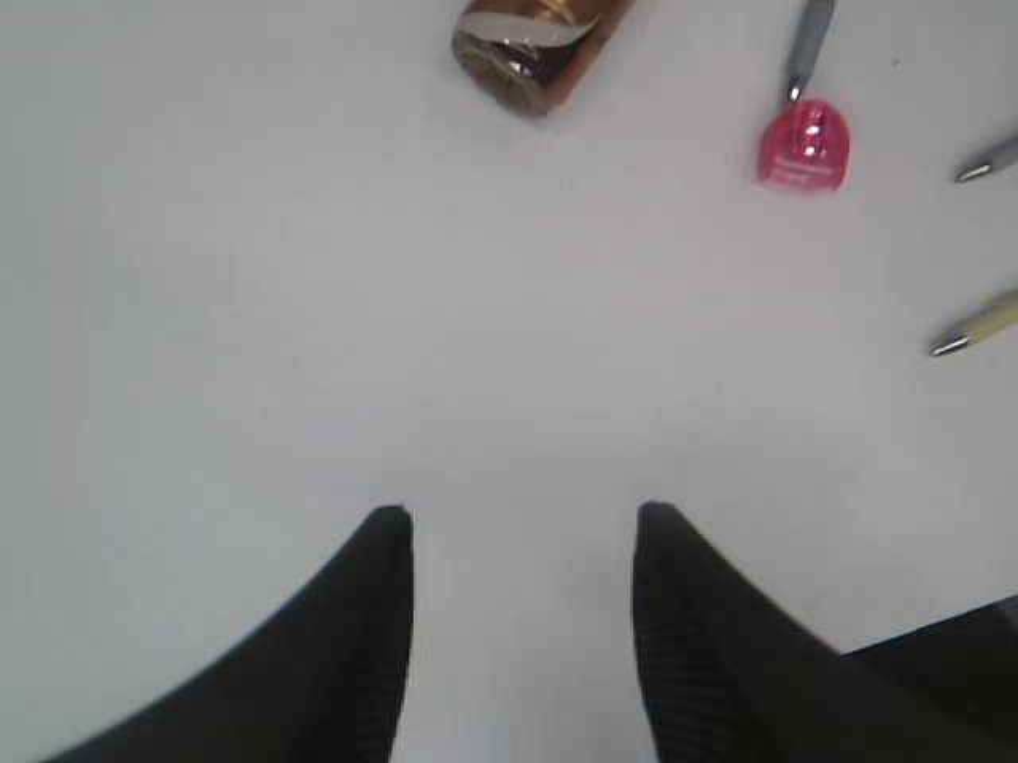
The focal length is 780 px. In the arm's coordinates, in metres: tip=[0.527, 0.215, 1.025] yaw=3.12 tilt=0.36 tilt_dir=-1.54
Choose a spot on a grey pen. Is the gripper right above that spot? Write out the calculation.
Grey pen: pixel (797, 70)
Where the gripper would land: (527, 414)
Error right in the image ≈ 0.124 m
Error up in the image ≈ 0.162 m
Image right, in the arm's axes = (cos(yaw), sin(yaw)) = (cos(3.12), sin(3.12)) = (-1.000, 0.022)
Image up, in the arm's axes = (-sin(yaw), cos(yaw)) = (-0.022, -1.000)
Move = error right · image right + error up · image up = 0.124 · (-1.000, 0.022) + 0.162 · (-0.022, -1.000) = (-0.128, -0.159) m
Goal = tip + move = (0.527, 0.215) + (-0.128, -0.159) = (0.399, 0.056) m
Distance to move = √((-0.128)² + (-0.159)²) = 0.204 m
Lined up (within 0.02 m)? 0.204 ≥ 0.02, so no
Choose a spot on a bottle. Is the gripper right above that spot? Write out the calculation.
Bottle: pixel (528, 51)
Where the gripper would land: (527, 414)
Error right in the image ≈ 0.000 m
Error up in the image ≈ 0.153 m
Image right, in the arm's axes = (cos(yaw), sin(yaw)) = (cos(3.12), sin(3.12)) = (-1.000, 0.022)
Image up, in the arm's axes = (-sin(yaw), cos(yaw)) = (-0.022, -1.000)
Move = error right · image right + error up · image up = 0.000 · (-1.000, 0.022) + 0.153 · (-0.022, -1.000) = (-0.003, -0.153) m
Goal = tip + move = (0.527, 0.215) + (-0.003, -0.153) = (0.524, 0.062) m
Distance to move = √((-0.003)² + (-0.153)²) = 0.153 m
Lined up (within 0.02 m)? 0.153 ≥ 0.02, so no
